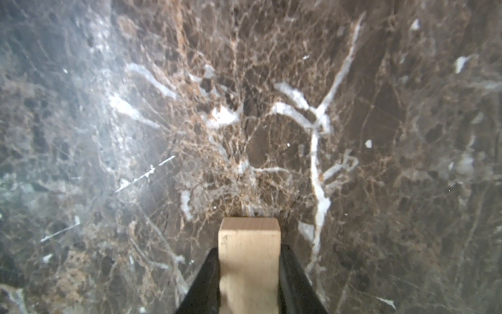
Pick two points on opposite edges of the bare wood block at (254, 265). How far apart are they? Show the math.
True span ≈ 2.8 cm
Edges: (220, 265), (278, 265)
Apparent span = 278 − 220 = 58 px
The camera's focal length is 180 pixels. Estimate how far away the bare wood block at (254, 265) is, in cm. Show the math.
Depth = focal length × true span / apparent span = 180 × 2.8 / 58 = 8.7 cm
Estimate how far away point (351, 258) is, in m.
0.107
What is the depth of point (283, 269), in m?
0.079
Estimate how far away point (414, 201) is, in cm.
10.2
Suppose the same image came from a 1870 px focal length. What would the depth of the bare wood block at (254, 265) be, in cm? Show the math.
Depth = focal length × true span / apparent span = 1870 × 2.8 / 58 = 90.3 cm
